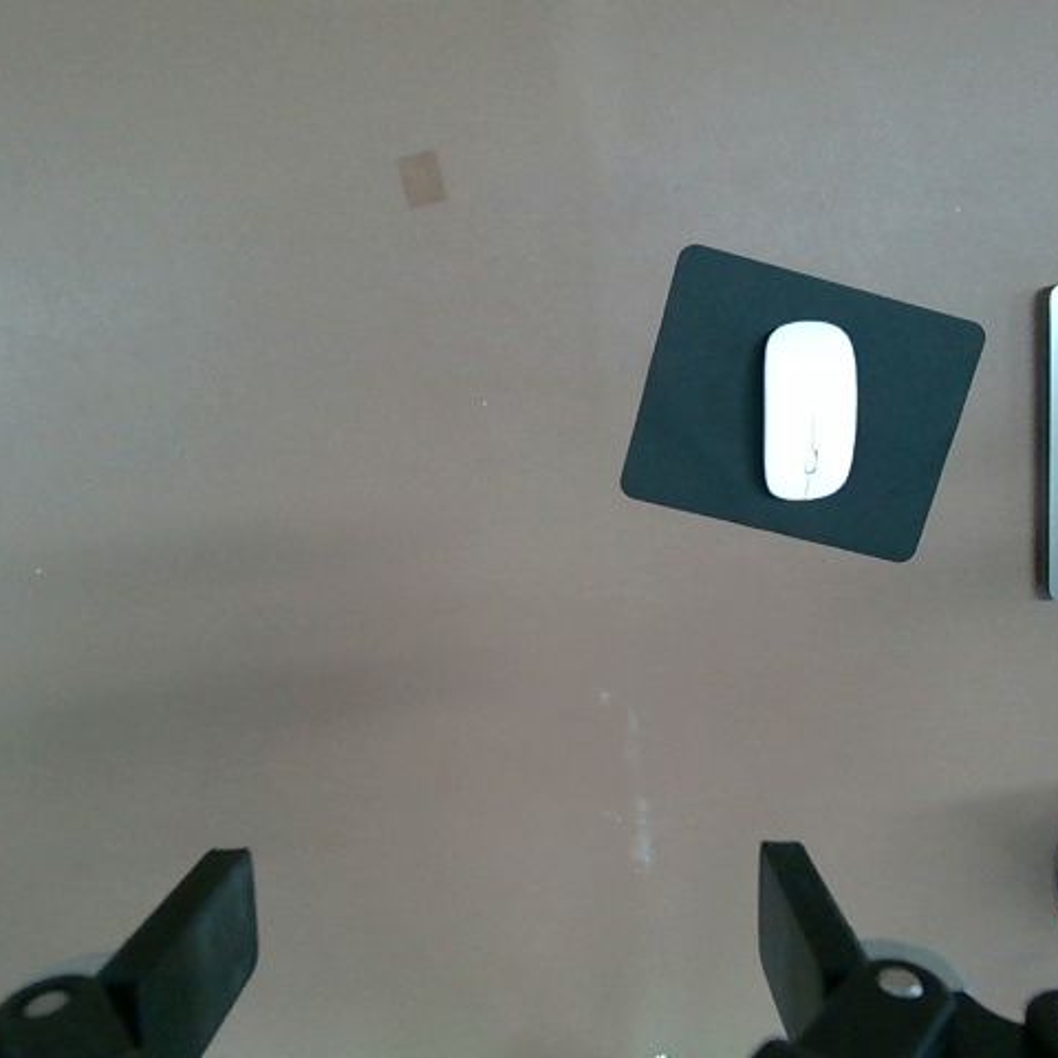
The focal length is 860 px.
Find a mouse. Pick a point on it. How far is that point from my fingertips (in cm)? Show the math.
Where the fingertips would meet: at (510, 861), depth ≈ 16.4 cm
Mouse: at (810, 358), depth ≈ 53.7 cm
Ahead = object depth - fingertip depth = 53.7 - 16.4 = 37.3 cm
Right of the fingertips ≈ 16.5 cm
Down from the fingertips ≈ -17.6 cm
Total distance = sqrt(ahead^2 + right^2 + down^2) = sqrt(37.3^2 + 16.5^2 + (-17.6)^2) = 44.4 cm
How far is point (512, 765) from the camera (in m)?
0.594
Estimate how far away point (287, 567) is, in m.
0.557
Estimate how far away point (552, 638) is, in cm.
57.7
